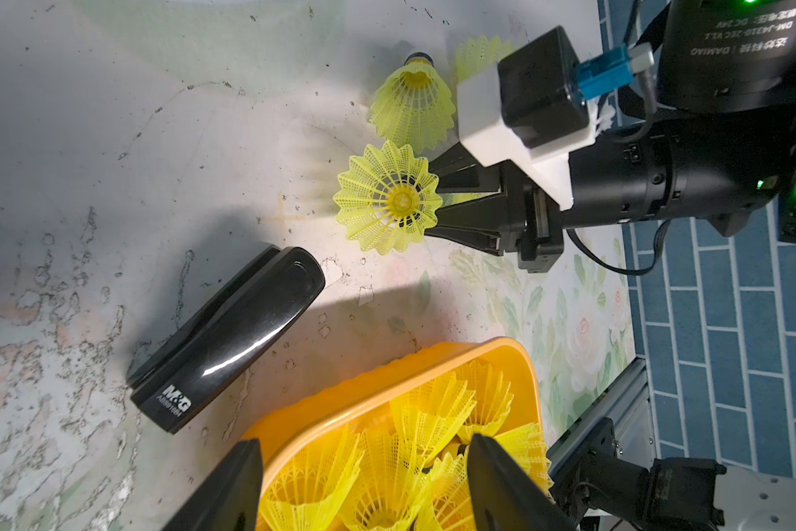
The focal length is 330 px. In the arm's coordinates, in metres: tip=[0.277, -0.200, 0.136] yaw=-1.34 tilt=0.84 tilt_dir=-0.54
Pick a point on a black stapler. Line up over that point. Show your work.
Black stapler: at (229, 333)
Going straight down, the gripper lands at: (232, 362)
Gap right in the picture ≈ -0.014 m
Gap up in the picture ≈ 0.021 m
Picture right, in the arm's axes = (cos(yaw), sin(yaw)) = (cos(-1.34), sin(-1.34)) = (0.229, -0.973)
Picture up, in the arm's axes = (-sin(yaw), cos(yaw)) = (0.973, 0.229)
Move = gap right × picture right + gap up × picture up = -0.014 × (0.229, -0.973) + 0.021 × (0.973, 0.229) = (0.017, 0.018) m
Goal = tip + move = (0.277, -0.200) + (0.017, 0.018) = (0.294, -0.182) m
Length of the move = √(0.017² + 0.018²) = 0.025 m
Already lined up (within 0.02 m)? 0.025 ≥ 0.02, so no
